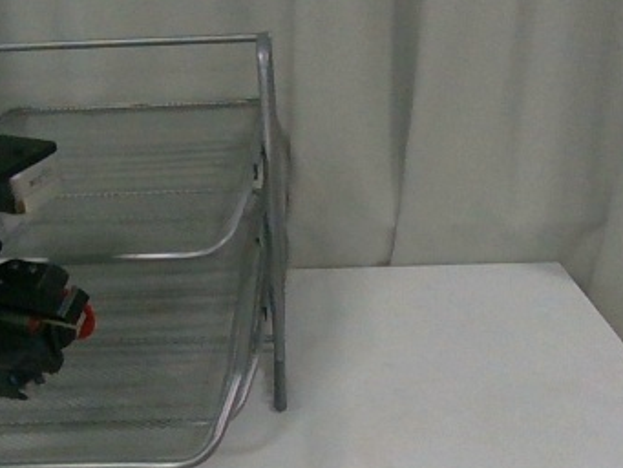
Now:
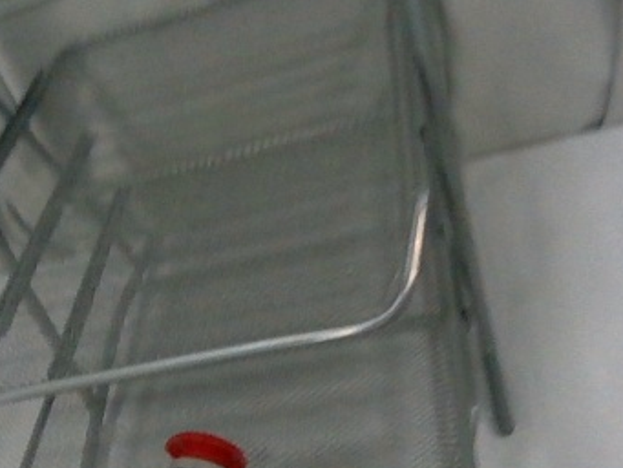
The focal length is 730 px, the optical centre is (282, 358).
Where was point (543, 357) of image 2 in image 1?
[317, 374]
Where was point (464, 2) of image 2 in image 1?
[303, 147]
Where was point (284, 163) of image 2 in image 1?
[162, 217]
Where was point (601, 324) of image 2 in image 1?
[360, 362]
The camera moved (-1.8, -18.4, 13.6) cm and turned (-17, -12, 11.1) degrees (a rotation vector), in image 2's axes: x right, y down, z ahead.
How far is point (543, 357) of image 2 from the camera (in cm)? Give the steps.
In image 1: (317, 374)
Lens distortion: small
Corrected for the turn = (317, 374) rotated by (17, 12, -11.1) degrees = (459, 126)
Disparity in y = 126 - 357 = -231 px
Pixels from centre = 126 - 358 = -232 px
Depth = (focal length × move down - pixels from centre × move ahead) / disparity = (730 × (-18.4) - (-232) × 13.6) / (-231) = (-13432 - (-3155.2)) / (-231) = -10276.8 / (-231) = 44.5 cm
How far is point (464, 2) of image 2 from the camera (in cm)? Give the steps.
In image 1: (303, 147)
Lens distortion: small
Corrected for the turn = (303, 147) rotated by (17, 12, -11.1) degrees = (402, -143)
Disparity in y = -143 - 2 = -145 px
Pixels from centre = -143 - 358 = -501 px
Depth = (focal length × move down - pixels from centre × move ahead) / disparity = (730 × (-18.4) - (-501) × 13.6) / (-145) = (-13432 - (-6813.6)) / (-145) = -6618.4 / (-145) = 45.6 cm
